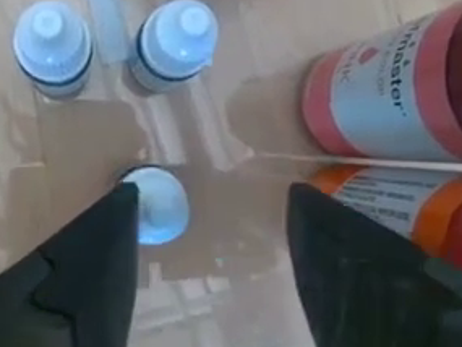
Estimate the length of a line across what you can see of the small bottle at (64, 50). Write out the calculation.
True size ≈ 1.7 cm
Edge pixels: (15, 50), (91, 50)
Size in pixels = 91 − 15 = 76 px
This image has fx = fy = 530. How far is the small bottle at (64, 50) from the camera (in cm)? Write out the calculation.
Distance from the camera = focal length × true size ÷ size in pixels = 530 × 1.7 ÷ 76 = 11.9 cm
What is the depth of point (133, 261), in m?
0.103
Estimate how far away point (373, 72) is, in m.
0.123
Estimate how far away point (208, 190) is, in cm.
15.9
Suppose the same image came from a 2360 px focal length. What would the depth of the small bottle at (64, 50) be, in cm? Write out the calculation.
Distance from the camera = focal length × true size ÷ size in pixels = 2360 × 1.7 ÷ 76 = 52.8 cm
